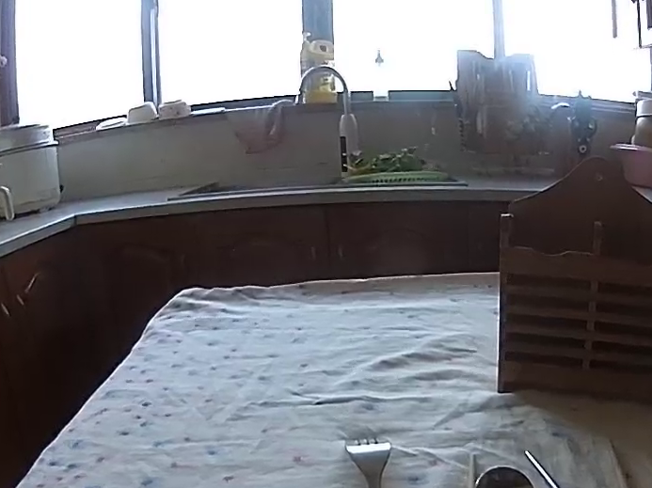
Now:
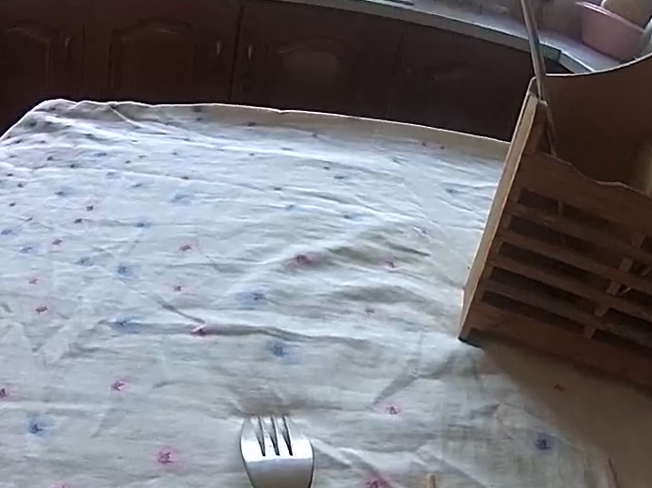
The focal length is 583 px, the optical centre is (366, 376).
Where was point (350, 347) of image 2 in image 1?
[418, 402]
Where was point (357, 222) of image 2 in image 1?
[424, 339]
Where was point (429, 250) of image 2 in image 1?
[477, 348]
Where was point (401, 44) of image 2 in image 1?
[465, 222]
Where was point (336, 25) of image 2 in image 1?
[407, 216]
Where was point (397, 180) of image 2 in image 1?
[455, 312]
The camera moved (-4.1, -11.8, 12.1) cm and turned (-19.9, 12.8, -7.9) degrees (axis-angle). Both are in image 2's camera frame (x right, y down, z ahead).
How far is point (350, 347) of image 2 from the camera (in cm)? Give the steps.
Match in image 1: (418, 402)
Lens distortion: small
Without the rotation = (418, 402) rotated by (19.9, -12.8, 7.9) degrees = (296, 191)
Parallax in y = 191 - 347 = -156 px
Pixels from centre = 191 - 376 = -185 px
Depth = (focal length · move down - pixels from centre · move ahead) / parallax = (583 · (-11.8) - (-185) · 12.1) / (-156) = (-6879.4 - (-2238.5)) / (-156) = -4640.9 / (-156) = 29.7 cm
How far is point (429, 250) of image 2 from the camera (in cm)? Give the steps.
Match in image 1: (477, 348)
Lens distortion: small
Without the rotation = (477, 348) rotated by (19.9, -12.8, 7.9) degrees = (366, 143)
Parallax in y = 143 - 250 = -107 px
Pixels from centre = 143 - 376 = -233 px
Depth = (focal length · move down - pixels from centre · move ahead) / parallax = (583 · (-11.8) - (-233) · 12.1) / (-107) = (-6879.4 - (-2819.3)) / (-107) = -4060.1 / (-107) = 37.9 cm
